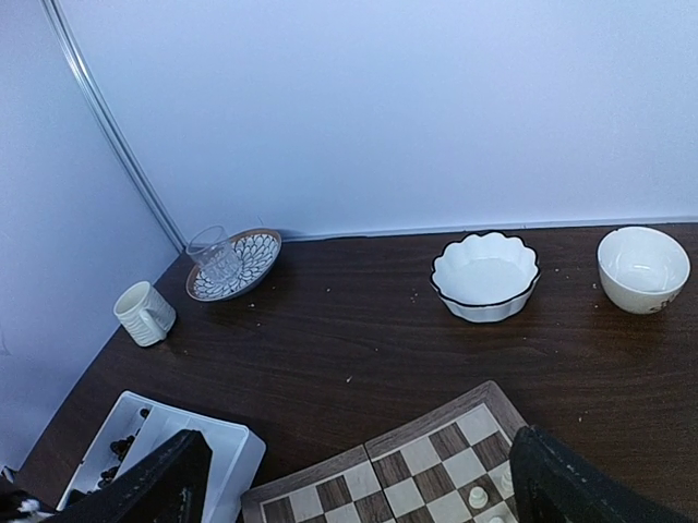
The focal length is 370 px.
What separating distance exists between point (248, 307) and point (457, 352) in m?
0.359

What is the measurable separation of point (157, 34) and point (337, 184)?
0.470 meters

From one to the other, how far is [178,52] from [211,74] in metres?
0.089

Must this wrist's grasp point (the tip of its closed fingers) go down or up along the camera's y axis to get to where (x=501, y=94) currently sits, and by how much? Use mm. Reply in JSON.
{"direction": "up", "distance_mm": 285}

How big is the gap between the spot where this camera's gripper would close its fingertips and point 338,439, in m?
0.311

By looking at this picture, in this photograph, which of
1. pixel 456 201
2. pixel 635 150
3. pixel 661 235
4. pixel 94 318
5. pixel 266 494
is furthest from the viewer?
pixel 94 318

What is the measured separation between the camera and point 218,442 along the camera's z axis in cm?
39.9

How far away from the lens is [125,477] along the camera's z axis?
0.062 meters

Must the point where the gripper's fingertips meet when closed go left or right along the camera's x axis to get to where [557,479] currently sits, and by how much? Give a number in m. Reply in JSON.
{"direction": "right", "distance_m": 0.046}

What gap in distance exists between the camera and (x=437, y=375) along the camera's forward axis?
395 mm

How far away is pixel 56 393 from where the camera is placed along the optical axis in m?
0.580

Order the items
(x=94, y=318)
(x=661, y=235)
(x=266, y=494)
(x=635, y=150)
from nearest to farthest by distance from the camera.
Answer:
(x=266, y=494), (x=661, y=235), (x=635, y=150), (x=94, y=318)

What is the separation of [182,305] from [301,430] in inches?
16.48

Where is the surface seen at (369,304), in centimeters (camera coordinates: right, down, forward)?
(2.1, 6.5, 52.2)

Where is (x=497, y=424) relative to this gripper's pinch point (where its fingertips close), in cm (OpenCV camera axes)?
(13.0, 9.8, 20.8)

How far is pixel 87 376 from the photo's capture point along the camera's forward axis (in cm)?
59.9

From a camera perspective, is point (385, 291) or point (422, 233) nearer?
point (385, 291)

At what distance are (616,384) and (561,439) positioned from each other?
0.087 metres

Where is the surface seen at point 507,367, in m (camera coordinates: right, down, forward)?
(0.168, 0.119, 0.370)

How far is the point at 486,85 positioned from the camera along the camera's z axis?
455mm

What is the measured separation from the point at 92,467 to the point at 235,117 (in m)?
0.634

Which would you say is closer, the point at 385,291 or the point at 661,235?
the point at 661,235

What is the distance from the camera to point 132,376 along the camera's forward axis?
557mm

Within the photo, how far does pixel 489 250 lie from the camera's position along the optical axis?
484 mm

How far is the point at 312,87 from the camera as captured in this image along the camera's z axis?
545mm

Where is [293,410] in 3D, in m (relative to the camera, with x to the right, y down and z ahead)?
(-0.073, 0.182, 0.417)

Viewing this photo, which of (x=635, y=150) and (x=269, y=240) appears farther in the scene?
(x=269, y=240)
